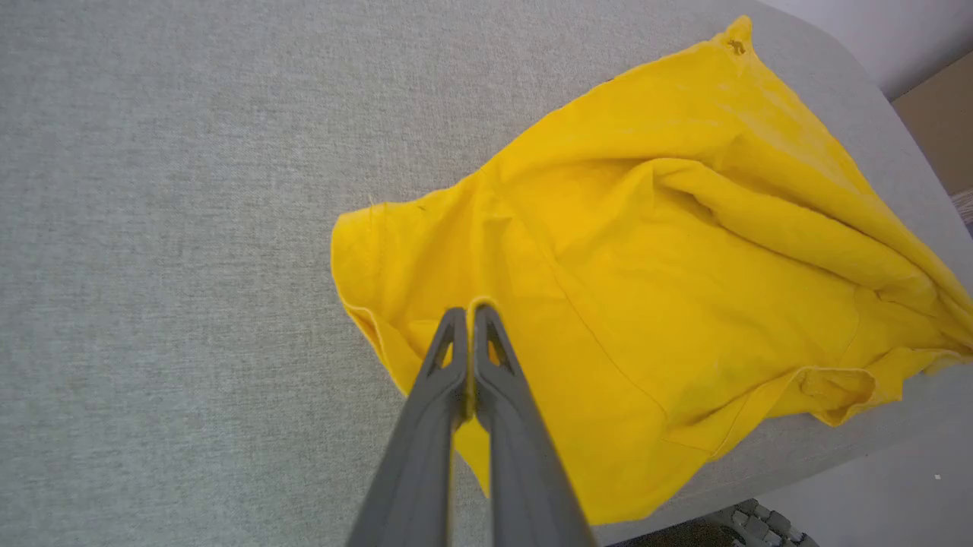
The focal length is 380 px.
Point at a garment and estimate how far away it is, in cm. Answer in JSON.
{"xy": [669, 251], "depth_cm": 20.2}
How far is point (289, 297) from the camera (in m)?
0.148
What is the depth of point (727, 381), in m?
0.194
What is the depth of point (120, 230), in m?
0.137
